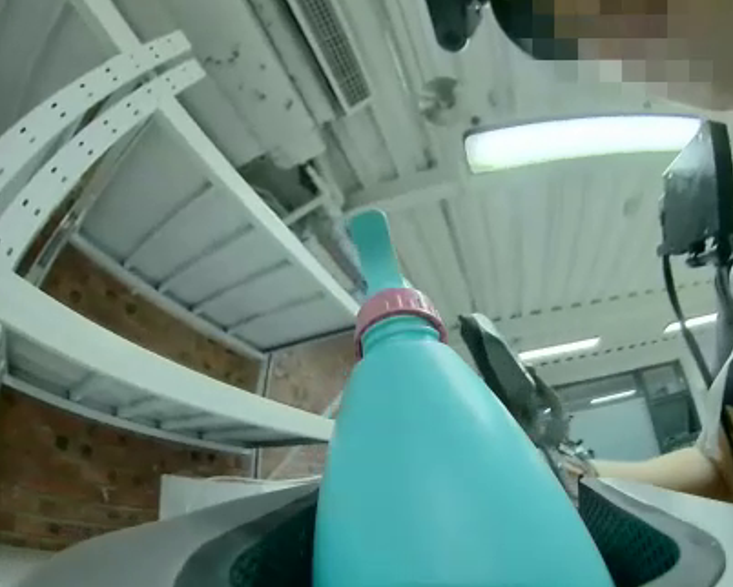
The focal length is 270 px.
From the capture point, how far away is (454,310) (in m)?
2.826

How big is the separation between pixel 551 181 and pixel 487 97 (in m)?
0.720

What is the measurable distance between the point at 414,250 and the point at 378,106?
3.598 feet

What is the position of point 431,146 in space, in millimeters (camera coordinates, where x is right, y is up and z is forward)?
(331, 875, 1555)

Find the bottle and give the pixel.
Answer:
(451,573)

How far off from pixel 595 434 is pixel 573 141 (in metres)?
4.175

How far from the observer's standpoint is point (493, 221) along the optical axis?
1.888 metres

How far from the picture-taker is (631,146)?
89.3 centimetres

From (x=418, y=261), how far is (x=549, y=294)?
145.6cm

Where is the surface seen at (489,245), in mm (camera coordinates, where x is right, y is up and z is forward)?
(952, 416, 2068)

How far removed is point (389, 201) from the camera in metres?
1.663

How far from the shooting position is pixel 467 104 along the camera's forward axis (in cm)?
131.4

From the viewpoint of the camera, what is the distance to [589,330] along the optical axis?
2758mm

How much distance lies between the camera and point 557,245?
1930mm

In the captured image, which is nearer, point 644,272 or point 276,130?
point 276,130

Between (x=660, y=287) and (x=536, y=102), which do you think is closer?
(x=536, y=102)

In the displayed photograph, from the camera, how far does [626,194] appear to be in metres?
1.424

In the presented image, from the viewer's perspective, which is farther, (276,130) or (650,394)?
(650,394)
